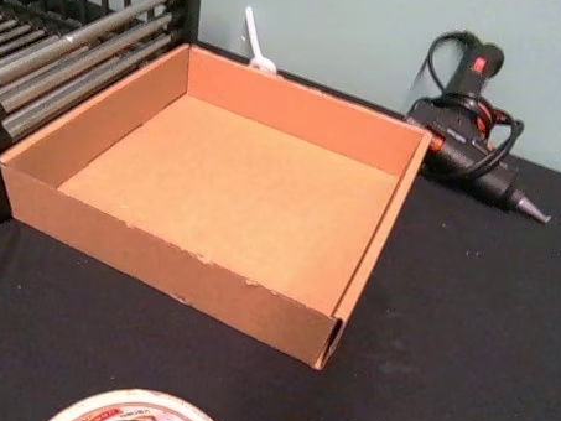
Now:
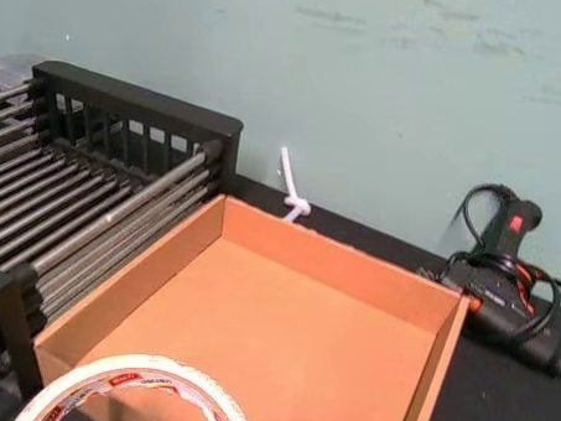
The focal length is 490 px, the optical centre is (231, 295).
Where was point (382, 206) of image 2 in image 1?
[347, 66]
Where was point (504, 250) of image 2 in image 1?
[467, 89]
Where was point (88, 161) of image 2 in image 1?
[43, 22]
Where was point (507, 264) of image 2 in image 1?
[470, 103]
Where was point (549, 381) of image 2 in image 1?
[503, 214]
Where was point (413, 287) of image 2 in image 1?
[377, 128]
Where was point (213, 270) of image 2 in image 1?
[179, 122]
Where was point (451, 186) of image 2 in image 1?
[416, 37]
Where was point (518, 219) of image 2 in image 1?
[480, 61]
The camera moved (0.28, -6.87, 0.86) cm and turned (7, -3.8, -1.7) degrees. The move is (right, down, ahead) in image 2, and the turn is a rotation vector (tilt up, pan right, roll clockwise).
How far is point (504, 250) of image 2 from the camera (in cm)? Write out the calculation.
Match in image 1: (467, 89)
Lens distortion: small
Corrected for the turn = (467, 89) rotated by (-7, 3.8, 1.7) degrees = (503, 158)
Parallax in y = 158 - 250 = -92 px
Pixels from centre = 158 - 295 = -137 px
Depth = (focal length * move down - pixels from centre * move ahead) / parallax = (490 * (-6.87) - (-137) * 0.86) / (-92) = (-3366.3 - (-117.82)) / (-92) = -3248.48 / (-92) = 35.3 cm
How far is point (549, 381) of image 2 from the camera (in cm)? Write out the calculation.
Match in image 1: (503, 214)
Lens distortion: small
Corrected for the turn = (503, 214) rotated by (-7, 3.8, 1.7) degrees = (545, 281)
Parallax in y = 281 - 381 = -100 px
Pixels from centre = 281 - 295 = -14 px
Depth = (focal length * move down - pixels from centre * move ahead) / parallax = (490 * (-6.87) - (-14) * 0.86) / (-100) = (-3366.3 - (-12.04)) / (-100) = -3354.26 / (-100) = 33.5 cm
